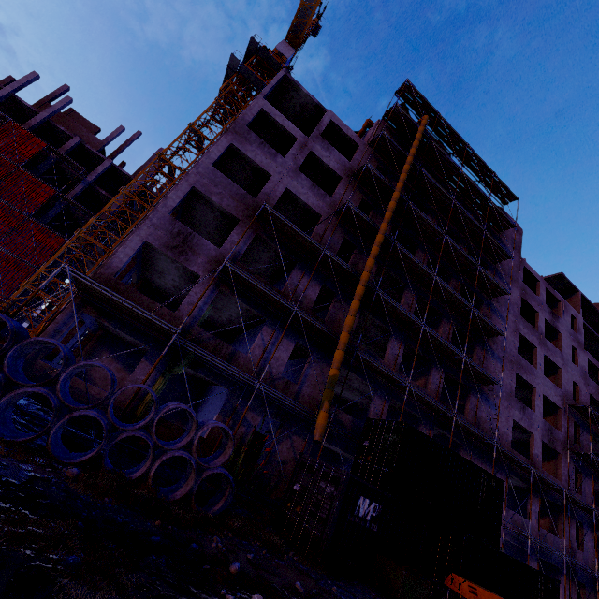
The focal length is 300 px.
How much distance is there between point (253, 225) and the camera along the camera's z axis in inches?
659

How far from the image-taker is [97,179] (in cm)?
4003

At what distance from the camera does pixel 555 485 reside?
823 inches

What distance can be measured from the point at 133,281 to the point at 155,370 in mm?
9674

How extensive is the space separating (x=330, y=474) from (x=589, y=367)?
131 feet

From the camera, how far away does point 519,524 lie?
68.1 ft

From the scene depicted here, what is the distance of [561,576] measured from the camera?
69.3 feet

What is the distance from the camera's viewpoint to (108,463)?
26.6 feet

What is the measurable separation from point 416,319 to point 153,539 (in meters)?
16.6

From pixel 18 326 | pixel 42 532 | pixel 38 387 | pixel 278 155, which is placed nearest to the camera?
pixel 42 532

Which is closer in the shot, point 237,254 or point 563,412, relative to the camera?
point 237,254

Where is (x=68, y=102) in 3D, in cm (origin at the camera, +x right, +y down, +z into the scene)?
(-2848, -2432, 3697)

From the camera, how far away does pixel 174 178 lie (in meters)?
29.0

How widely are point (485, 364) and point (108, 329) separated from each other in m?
26.6

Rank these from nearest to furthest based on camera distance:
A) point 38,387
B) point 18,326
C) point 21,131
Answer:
point 38,387 < point 18,326 < point 21,131

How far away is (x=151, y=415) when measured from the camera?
8.41 meters

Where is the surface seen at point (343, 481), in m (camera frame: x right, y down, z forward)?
(1.41, 5.76, 9.48)

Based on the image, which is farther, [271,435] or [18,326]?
[271,435]

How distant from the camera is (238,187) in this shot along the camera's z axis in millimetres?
16906

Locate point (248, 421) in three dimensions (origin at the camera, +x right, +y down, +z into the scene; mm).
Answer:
(-2376, 5690, 13953)

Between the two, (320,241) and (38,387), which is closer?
(38,387)

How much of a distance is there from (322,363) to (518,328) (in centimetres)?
2138

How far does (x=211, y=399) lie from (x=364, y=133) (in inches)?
954
